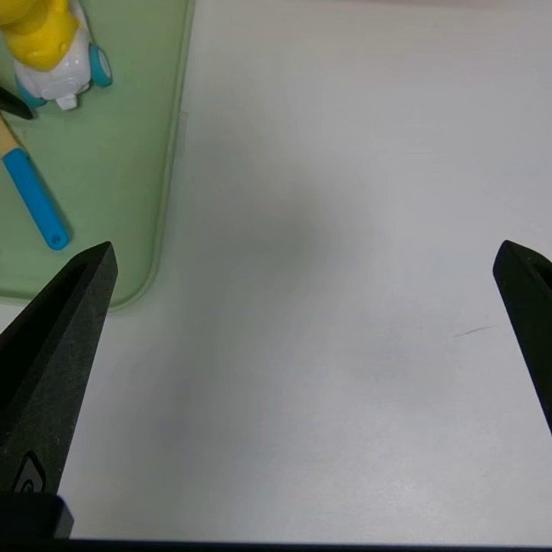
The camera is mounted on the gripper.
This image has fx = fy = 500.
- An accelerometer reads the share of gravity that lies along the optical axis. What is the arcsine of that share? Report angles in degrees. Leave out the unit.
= 83
